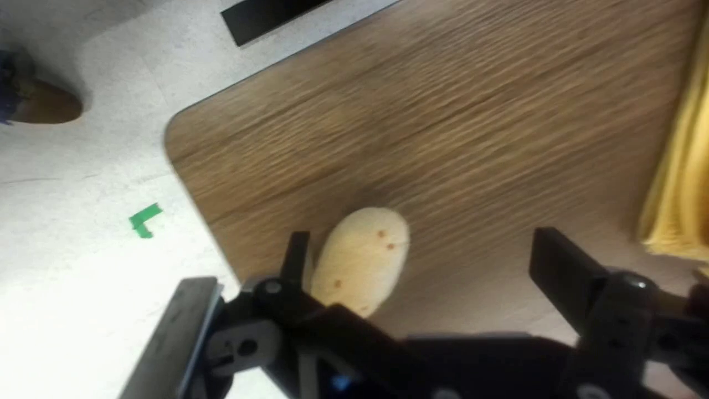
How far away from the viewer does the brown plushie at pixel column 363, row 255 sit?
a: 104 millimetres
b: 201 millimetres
b
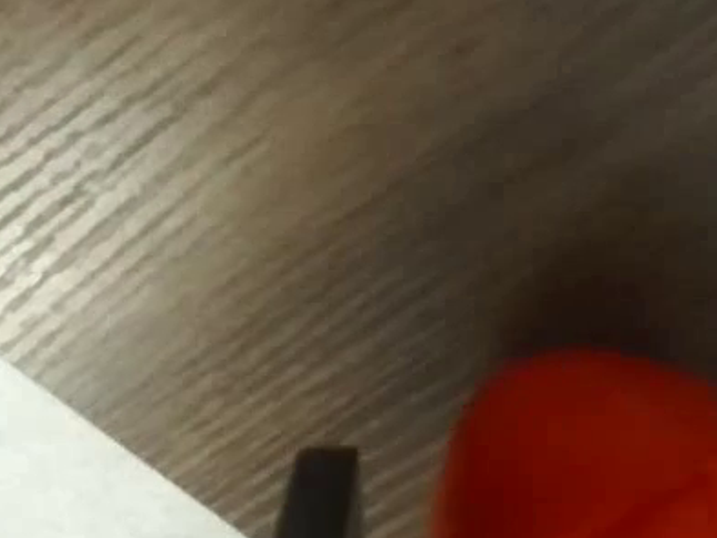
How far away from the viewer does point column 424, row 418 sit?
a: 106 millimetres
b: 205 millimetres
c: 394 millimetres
b
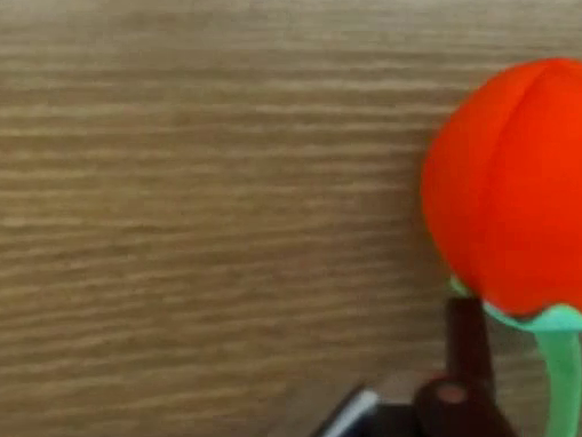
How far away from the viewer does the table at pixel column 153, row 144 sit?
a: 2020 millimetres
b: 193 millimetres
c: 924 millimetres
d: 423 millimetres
b
